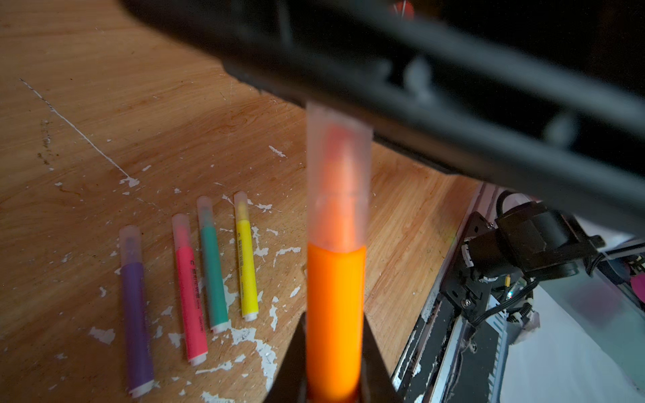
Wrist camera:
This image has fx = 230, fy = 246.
Could you check which is nearer to the camera, the yellow pen located at <246, 265> or the surface at <59, 20>?
The yellow pen located at <246, 265>.
Determine whether the purple pen located at <136, 314> is positioned farther from the camera than the surface at <165, 249>.
No.
Does the camera see the surface at <94, 228> at a greater distance than the surface at <224, 167>?
No.
Tell me if the green pen located at <212, 275> is beyond 0.092m from the camera.
Yes.
The surface at <100, 82> or the pink pen located at <190, 300>: which one is nearer the camera?
The pink pen located at <190, 300>.
Work out how far the surface at <568, 372> is from the camera's viewpoint.
0.346m.
Distance of the purple pen located at <136, 314> relative to the surface at <59, 20>?
0.400m.
